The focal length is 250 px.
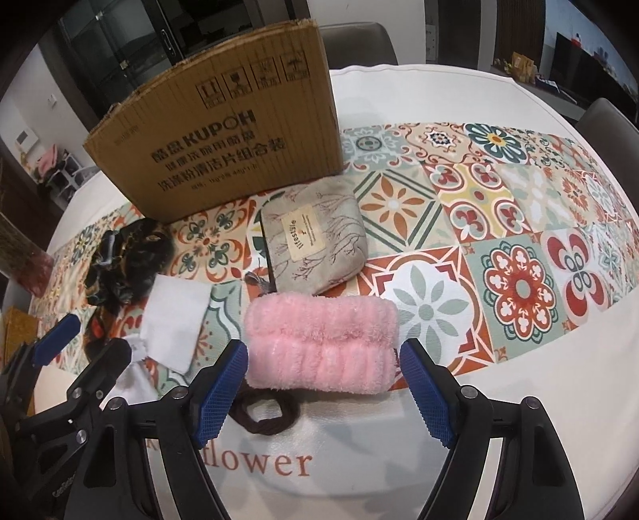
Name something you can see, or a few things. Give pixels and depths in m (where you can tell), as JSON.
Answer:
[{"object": "grey fabric pouch", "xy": [316, 244], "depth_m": 0.185}, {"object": "white tablecloth", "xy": [399, 460], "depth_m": 0.120}, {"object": "pink fluffy headband", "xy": [320, 336], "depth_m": 0.121}, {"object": "brown hair tie", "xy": [264, 408]}]

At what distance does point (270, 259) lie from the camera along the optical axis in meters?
0.190

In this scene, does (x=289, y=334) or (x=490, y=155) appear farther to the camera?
(x=490, y=155)

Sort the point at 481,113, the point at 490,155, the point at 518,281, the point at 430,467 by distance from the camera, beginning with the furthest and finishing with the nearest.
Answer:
the point at 481,113 → the point at 490,155 → the point at 518,281 → the point at 430,467

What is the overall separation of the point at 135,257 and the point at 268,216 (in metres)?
0.144

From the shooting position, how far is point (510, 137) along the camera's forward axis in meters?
0.232

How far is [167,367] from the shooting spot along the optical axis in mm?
170

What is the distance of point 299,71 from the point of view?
0.129 metres

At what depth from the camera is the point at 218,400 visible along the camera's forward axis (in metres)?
0.079

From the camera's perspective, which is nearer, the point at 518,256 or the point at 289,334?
the point at 289,334

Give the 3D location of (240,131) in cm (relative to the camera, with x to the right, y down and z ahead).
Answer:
(-6.7, -11.7, 16.7)

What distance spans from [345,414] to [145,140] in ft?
0.866

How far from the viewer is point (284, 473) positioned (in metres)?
0.127

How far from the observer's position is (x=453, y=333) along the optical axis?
0.151 meters

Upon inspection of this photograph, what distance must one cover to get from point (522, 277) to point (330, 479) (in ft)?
0.690

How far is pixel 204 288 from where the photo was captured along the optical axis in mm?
200

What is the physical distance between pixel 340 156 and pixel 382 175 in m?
0.046

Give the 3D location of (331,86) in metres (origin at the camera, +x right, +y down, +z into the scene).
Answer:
(0.006, -0.145, 0.148)
